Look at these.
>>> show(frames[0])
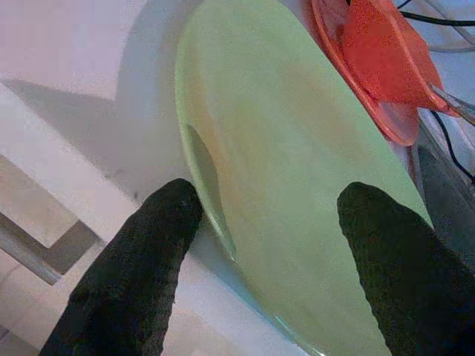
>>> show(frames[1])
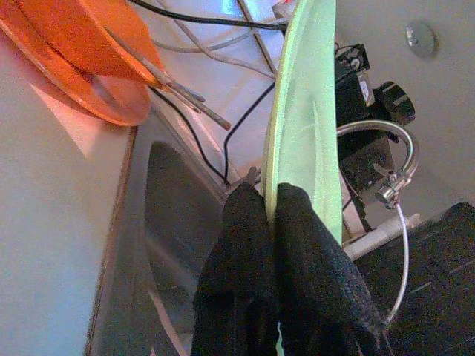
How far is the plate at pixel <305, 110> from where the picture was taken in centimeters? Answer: 17.5 centimetres
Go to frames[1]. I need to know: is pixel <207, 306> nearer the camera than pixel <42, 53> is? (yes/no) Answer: Yes
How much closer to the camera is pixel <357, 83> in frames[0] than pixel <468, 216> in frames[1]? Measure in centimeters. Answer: 25.7 centimetres
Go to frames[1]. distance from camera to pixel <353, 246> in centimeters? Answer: 63.5 centimetres
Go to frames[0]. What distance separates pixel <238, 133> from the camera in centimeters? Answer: 13.8 centimetres
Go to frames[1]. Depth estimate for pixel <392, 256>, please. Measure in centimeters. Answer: 58.6 centimetres
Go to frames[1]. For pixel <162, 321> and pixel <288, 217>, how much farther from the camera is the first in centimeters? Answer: 12.6 centimetres
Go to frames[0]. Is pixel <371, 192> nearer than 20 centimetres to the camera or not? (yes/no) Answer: Yes
